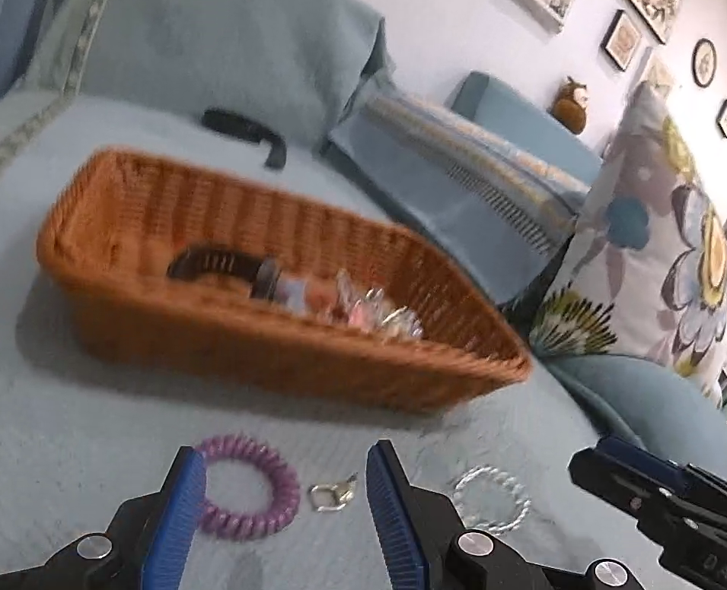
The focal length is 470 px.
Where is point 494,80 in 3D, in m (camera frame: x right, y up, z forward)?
(0.442, 0.692, 1.367)

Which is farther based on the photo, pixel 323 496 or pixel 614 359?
pixel 614 359

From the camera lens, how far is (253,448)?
7.84 inches

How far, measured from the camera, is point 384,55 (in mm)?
1187

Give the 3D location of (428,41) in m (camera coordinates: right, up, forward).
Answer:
(0.230, 0.800, 1.319)

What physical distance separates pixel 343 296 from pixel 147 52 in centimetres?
90.4

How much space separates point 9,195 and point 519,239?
0.613 m

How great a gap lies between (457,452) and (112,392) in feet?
0.682

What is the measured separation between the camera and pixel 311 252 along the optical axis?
14.77 inches

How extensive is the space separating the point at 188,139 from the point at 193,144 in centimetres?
3.1

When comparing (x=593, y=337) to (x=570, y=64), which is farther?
(x=570, y=64)

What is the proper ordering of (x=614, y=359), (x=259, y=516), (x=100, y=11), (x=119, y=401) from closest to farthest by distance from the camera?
(x=259, y=516) < (x=119, y=401) < (x=614, y=359) < (x=100, y=11)

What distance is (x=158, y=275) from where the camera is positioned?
27.8cm

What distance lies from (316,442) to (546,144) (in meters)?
1.593

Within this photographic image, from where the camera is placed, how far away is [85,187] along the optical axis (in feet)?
0.726

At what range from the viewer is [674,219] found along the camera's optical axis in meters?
0.486

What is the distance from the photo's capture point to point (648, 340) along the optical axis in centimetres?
53.4

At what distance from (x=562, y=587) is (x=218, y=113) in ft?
3.353

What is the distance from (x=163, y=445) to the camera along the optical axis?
0.184 meters

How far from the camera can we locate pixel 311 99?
108.2 cm

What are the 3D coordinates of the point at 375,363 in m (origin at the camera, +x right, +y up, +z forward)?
(0.006, -0.034, 0.236)

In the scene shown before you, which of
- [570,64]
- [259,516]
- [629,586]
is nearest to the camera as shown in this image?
[629,586]

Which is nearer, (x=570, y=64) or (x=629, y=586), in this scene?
(x=629, y=586)
